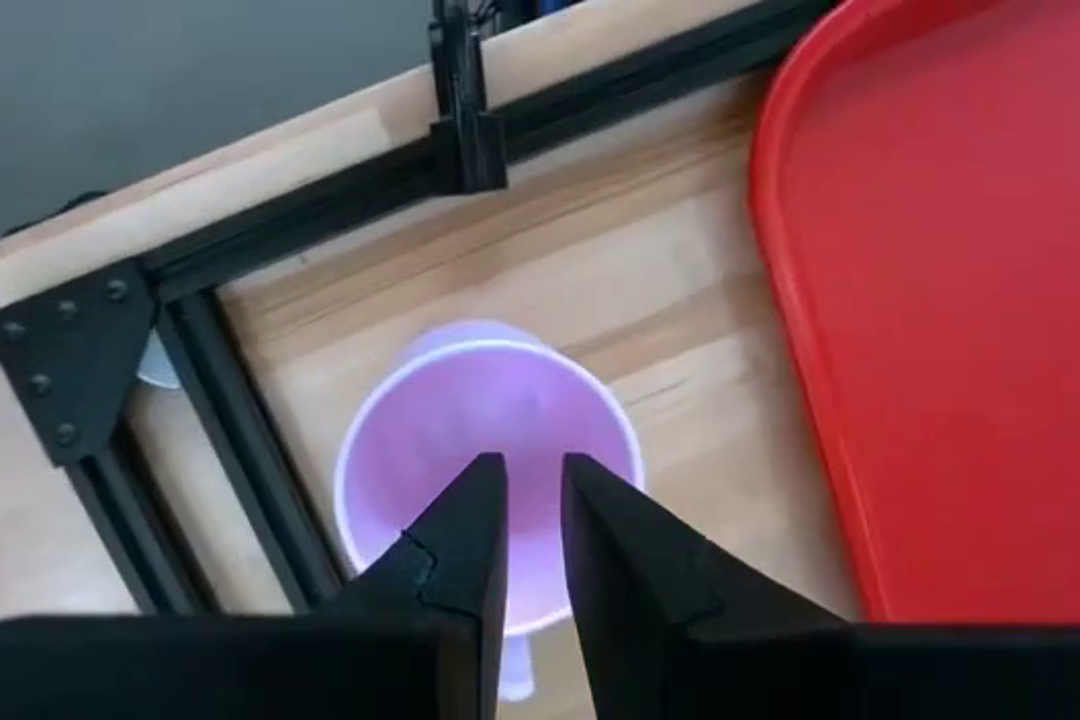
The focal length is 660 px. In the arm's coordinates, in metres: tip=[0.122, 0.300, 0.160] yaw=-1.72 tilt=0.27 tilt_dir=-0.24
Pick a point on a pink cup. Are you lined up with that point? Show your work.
Pink cup: at (483, 391)
Going straight down, the gripper lands at: (498, 391)
Offset right in the image ~ -0.006 m
Offset up in the image ~ 0.000 m
Image right, in the arm's axes = (cos(yaw), sin(yaw)) = (cos(-1.72), sin(-1.72)) = (-0.149, -0.989)
Image up, in the arm's axes = (-sin(yaw), cos(yaw)) = (0.989, -0.149)
Move = offset right * image right + offset up * image up = -0.006 * (-0.149, -0.989) + 0.000 * (0.989, -0.149) = (0.001, 0.006) m
Goal = tip + move = (0.122, 0.300) + (0.001, 0.006) = (0.123, 0.306) m
Distance to move = sqrt(0.001**2 + 0.006**2) = 0.006 m
Lined up (within 0.02 m)? 0.006 < 0.02, so yes
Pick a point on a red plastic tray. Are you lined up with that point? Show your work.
Red plastic tray: at (941, 187)
Going straight down, the gripper lands at: (498, 391)
Offset right in the image ~ 0.183 m
Offset up in the image ~ 0.083 m
Image right, in the arm's axes = (cos(yaw), sin(yaw)) = (cos(-1.72), sin(-1.72)) = (-0.149, -0.989)
Image up, in the arm's axes = (-sin(yaw), cos(yaw)) = (0.989, -0.149)
Move = offset right * image right + offset up * image up = 0.183 * (-0.149, -0.989) + 0.083 * (0.989, -0.149) = (0.055, -0.193) m
Goal = tip + move = (0.122, 0.300) + (0.055, -0.193) = (0.177, 0.107) m
Distance to move = sqrt(0.055**2 + (-0.193)**2) = 0.201 m
Lined up (within 0.02 m)? 0.201 >= 0.02, so no
